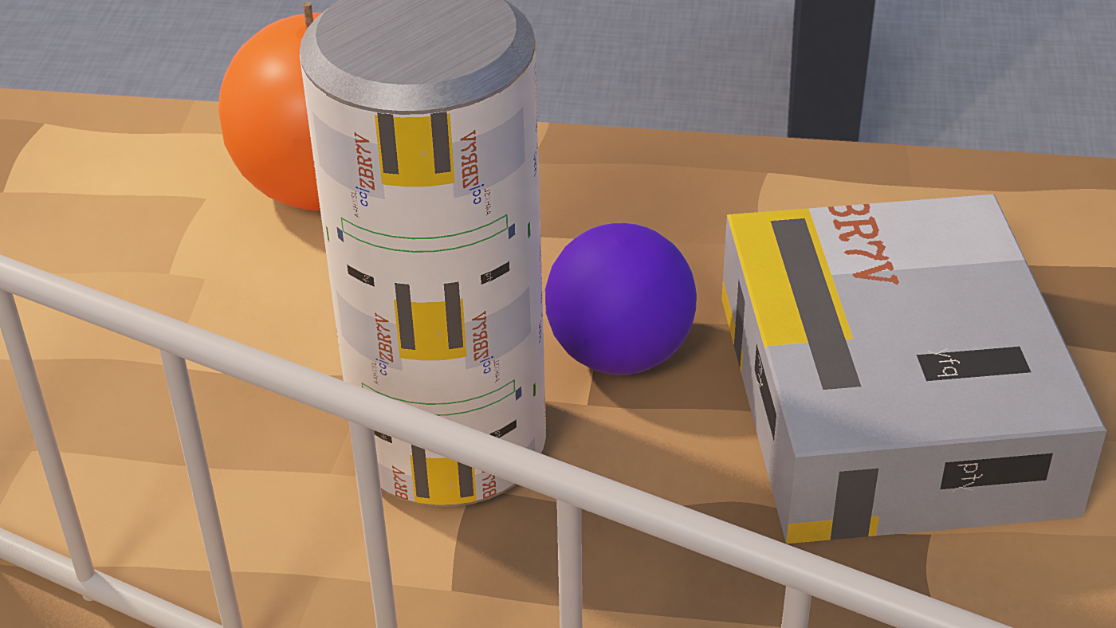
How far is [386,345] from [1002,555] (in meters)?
0.167

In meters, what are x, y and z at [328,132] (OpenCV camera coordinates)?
(-0.051, -0.040, 0.388)

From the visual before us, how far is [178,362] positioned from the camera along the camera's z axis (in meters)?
0.358

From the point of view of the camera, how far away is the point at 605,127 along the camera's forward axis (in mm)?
590

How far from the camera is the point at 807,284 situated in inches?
18.74

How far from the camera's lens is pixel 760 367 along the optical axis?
1.533 ft

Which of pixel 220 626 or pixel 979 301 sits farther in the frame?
pixel 979 301

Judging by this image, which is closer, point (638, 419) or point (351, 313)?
point (351, 313)

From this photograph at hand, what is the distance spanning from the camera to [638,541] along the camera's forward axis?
0.453 m

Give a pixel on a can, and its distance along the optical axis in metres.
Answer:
(433, 221), 0.394 metres

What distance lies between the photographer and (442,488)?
0.452m

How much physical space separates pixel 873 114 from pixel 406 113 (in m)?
1.700

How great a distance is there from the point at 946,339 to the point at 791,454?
5.8 cm

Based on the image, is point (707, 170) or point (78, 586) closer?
point (78, 586)

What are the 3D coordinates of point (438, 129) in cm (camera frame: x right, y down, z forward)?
(-2.6, -4.0, 37.7)

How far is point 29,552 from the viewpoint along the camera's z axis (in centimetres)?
44.3

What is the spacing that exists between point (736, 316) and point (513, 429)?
0.279 ft

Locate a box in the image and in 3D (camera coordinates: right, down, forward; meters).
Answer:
[905,370], at (0.090, 0.015, 0.450)

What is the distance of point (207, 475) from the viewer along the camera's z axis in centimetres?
38.1
